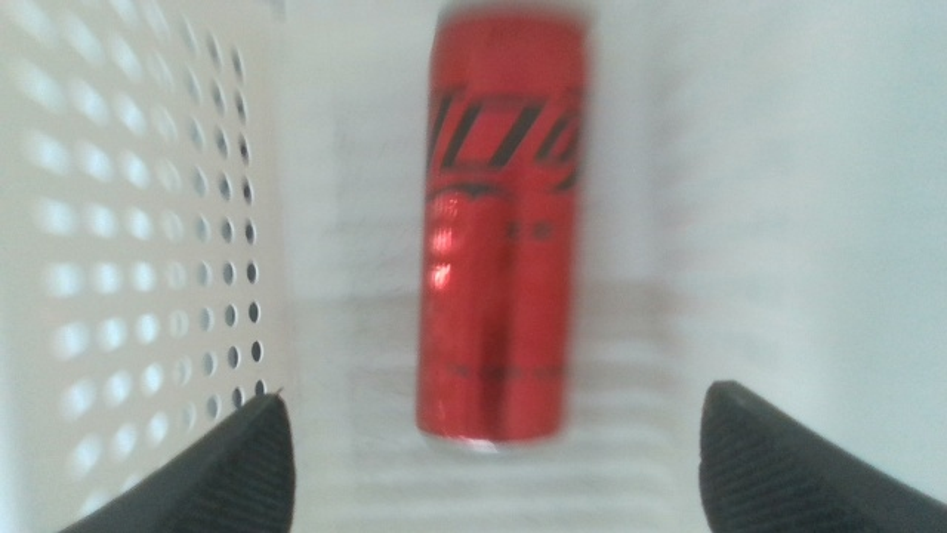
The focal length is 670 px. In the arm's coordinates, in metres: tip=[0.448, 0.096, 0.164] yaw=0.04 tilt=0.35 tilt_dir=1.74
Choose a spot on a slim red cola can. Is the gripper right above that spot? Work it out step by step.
Slim red cola can: at (521, 305)
Going straight down, the gripper lands at: (502, 361)
Gap right in the image ≈ 0.006 m
Gap up in the image ≈ 0.017 m
Image right, in the arm's axes = (cos(yaw), sin(yaw)) = (cos(0.04), sin(0.04)) = (0.999, 0.040)
Image up, in the arm's axes = (-sin(yaw), cos(yaw)) = (-0.040, 0.999)
Move = gap right * image right + gap up * image up = 0.006 * (0.999, 0.040) + 0.017 * (-0.040, 0.999) = (0.005, 0.017) m
Target = tip + move = (0.448, 0.096) + (0.005, 0.017) = (0.453, 0.113) m
Length of the move = sqrt(0.005^2 + 0.017^2) = 0.018 m
Lined up (within 0.02 m)? 0.018 < 0.02, so yes
